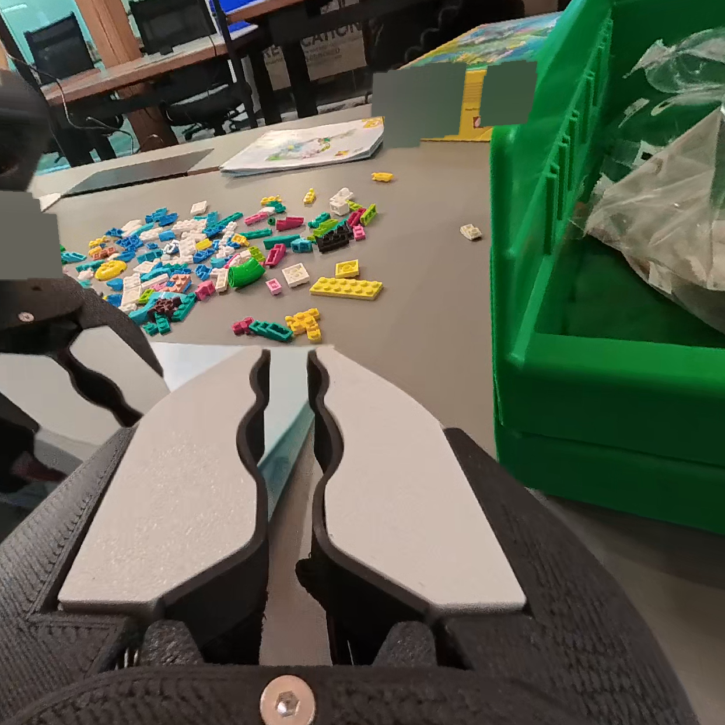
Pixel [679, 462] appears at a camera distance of 12.9cm.
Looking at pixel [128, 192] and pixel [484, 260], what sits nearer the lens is pixel [484, 260].
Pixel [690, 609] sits 15.0cm from the camera.
